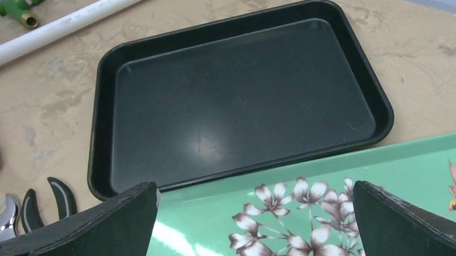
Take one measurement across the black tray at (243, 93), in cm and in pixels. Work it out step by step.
Actual size ≈ 34.0 cm
Edges: (92, 126), (370, 66)
Apparent size = √((370 − 92)² + (126 − 66)²) = 284 px
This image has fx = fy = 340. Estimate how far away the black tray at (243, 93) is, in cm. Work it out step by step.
Depth = focal length × actual size ÷ apparent size = 340 × 34.0 ÷ 284 = 40.7 cm
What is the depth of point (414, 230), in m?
0.091
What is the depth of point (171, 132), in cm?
41.2
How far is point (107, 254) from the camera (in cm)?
9.9
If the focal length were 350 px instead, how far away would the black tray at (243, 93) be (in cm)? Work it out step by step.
Depth = focal length × actual size ÷ apparent size = 350 × 34.0 ÷ 284 = 41.9 cm
